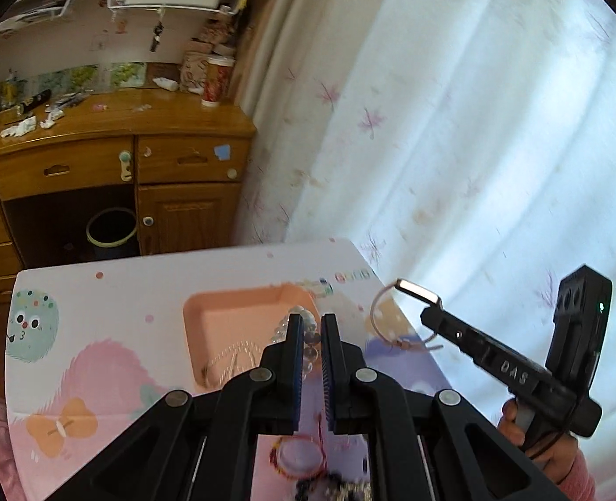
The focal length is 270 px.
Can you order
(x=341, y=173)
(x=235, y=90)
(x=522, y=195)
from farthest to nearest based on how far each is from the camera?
(x=235, y=90) > (x=341, y=173) > (x=522, y=195)

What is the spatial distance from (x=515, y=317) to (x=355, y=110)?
0.425 metres

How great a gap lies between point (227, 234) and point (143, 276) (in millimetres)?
612

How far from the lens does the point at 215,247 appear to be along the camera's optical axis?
38.30 inches

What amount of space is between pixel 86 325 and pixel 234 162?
2.041ft

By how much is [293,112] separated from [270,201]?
0.838 feet

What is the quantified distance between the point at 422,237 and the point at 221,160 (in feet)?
1.940

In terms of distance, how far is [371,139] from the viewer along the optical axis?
1.575ft

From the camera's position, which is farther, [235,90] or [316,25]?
[235,90]

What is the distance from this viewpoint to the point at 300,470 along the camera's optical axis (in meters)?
0.236

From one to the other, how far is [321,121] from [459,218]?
371mm

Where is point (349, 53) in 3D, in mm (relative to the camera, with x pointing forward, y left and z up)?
(409, -78, 372)

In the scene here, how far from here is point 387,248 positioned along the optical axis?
50.2cm

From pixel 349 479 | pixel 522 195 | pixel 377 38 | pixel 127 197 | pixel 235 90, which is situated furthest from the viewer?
pixel 127 197

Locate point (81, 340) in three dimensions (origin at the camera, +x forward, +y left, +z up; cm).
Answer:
(24.1, 29.2, -11.5)

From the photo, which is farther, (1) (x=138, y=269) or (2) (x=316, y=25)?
(2) (x=316, y=25)

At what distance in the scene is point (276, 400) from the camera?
67 millimetres

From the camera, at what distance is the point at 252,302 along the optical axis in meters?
0.375

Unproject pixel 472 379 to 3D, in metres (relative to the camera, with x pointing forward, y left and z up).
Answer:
(0.354, -0.276, -0.214)

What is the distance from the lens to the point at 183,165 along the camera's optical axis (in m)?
0.682

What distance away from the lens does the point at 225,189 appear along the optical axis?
2.675ft

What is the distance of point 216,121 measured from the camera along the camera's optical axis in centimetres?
69.0

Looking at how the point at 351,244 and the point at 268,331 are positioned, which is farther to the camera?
the point at 351,244
